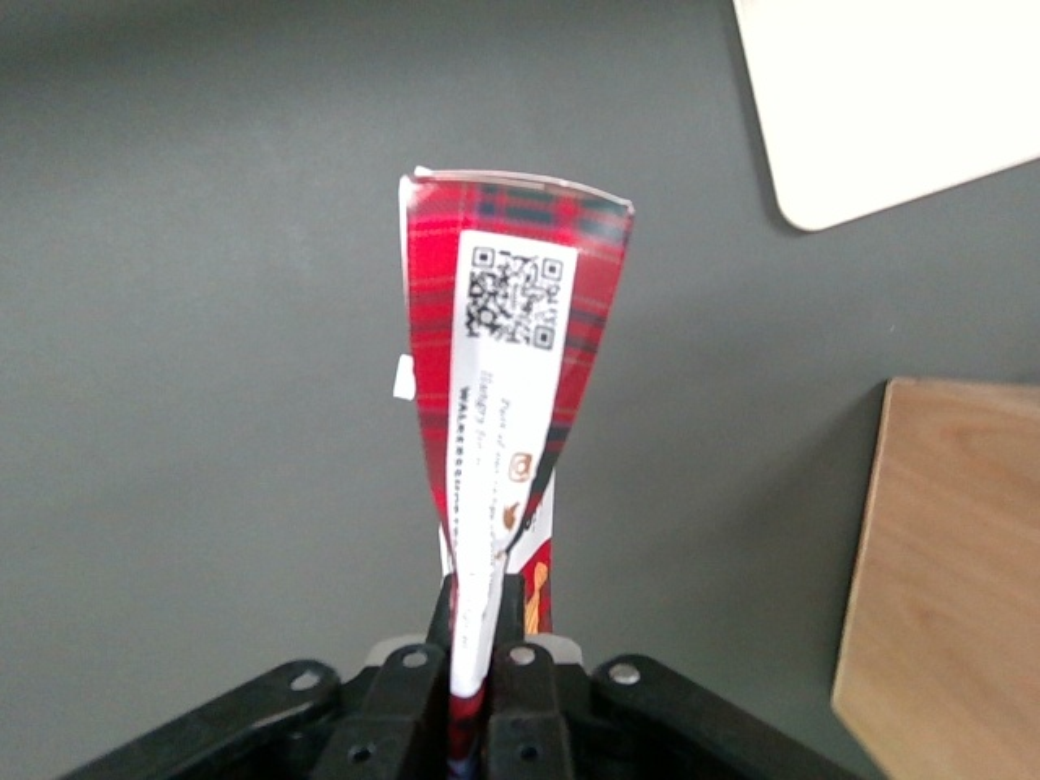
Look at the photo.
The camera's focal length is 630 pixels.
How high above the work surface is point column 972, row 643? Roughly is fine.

Its height is 16 cm.

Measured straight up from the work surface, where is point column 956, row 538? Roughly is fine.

It's 13 cm up.

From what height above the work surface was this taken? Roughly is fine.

The camera is at 55 cm.

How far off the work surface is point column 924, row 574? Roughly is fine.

Its height is 10 cm.

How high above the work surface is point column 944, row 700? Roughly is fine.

It's 15 cm up.

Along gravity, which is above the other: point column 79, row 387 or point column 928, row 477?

It's point column 928, row 477.

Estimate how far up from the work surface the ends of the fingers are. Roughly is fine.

I'd estimate 41 cm.

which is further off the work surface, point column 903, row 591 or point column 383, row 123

Point column 903, row 591 is higher.

